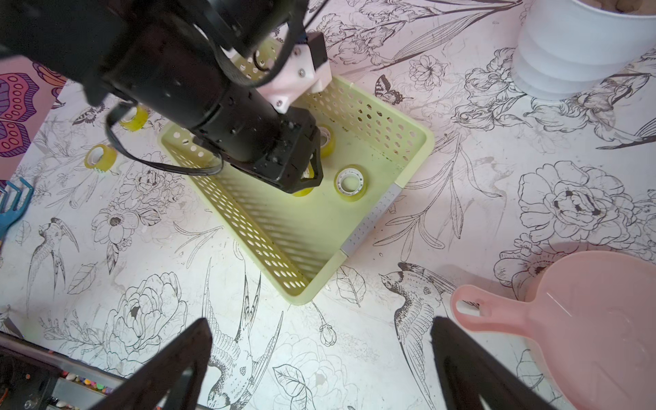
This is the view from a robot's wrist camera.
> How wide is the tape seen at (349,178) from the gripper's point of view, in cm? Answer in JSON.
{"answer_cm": 4.0}
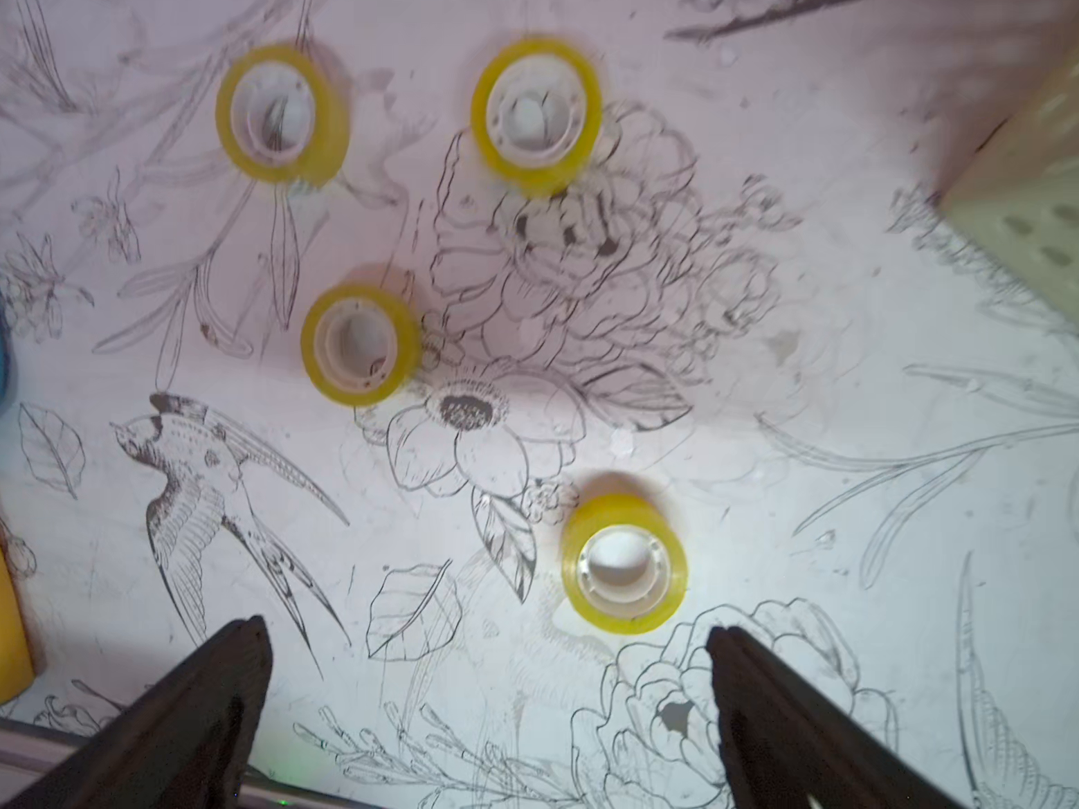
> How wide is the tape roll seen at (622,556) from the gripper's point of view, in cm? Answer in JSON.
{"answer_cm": 4.7}
